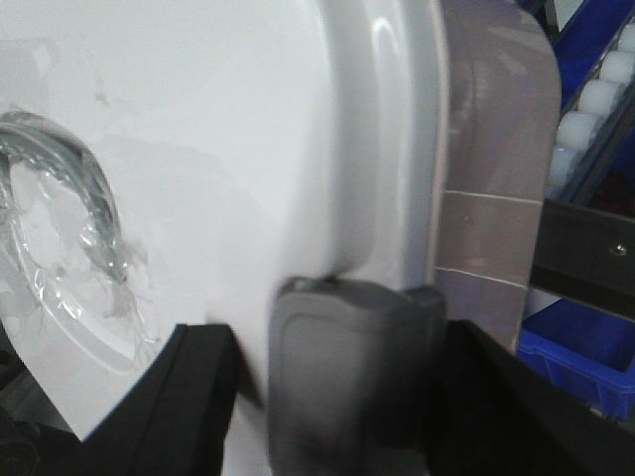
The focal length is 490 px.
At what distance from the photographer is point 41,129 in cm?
14.3

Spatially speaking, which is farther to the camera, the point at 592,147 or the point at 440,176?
the point at 592,147

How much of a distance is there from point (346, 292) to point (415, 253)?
0.047 feet

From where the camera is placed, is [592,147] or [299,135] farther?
[592,147]

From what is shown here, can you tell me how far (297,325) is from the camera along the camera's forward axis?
8.7 centimetres

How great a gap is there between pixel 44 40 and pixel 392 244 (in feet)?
0.34

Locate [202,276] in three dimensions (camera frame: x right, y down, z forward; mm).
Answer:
(-27, 13, 115)

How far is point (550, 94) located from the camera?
0.11m

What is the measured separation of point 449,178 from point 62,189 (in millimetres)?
110

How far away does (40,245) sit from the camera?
169mm

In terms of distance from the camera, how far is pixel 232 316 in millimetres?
109

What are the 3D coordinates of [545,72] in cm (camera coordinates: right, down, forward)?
(4.9, -3.2, 10.7)

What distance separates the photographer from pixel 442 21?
8.0 centimetres

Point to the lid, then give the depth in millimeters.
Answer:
(197, 149), 102 millimeters

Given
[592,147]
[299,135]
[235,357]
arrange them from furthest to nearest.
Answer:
[592,147], [235,357], [299,135]

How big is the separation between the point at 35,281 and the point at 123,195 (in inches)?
3.28

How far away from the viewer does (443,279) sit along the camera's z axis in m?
0.10

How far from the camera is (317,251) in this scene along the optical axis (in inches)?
3.51
